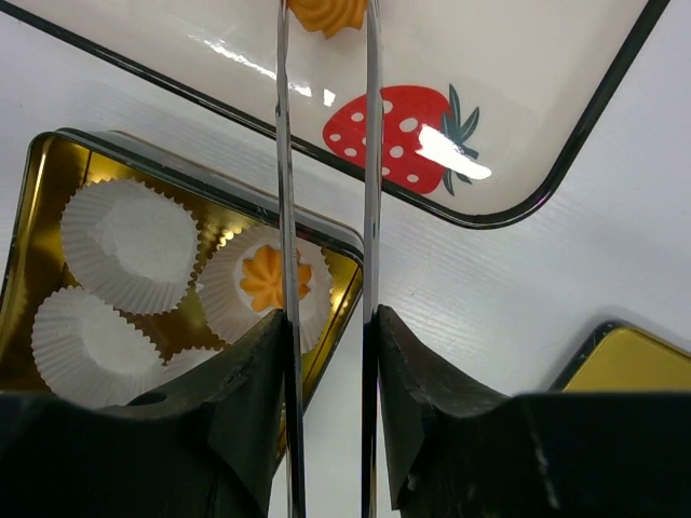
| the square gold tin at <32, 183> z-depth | 202 mm |
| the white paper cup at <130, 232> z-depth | 246 mm |
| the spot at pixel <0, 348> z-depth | 236 mm |
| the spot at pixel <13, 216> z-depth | 255 mm |
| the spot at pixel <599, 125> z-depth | 232 mm |
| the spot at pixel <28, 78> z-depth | 232 mm |
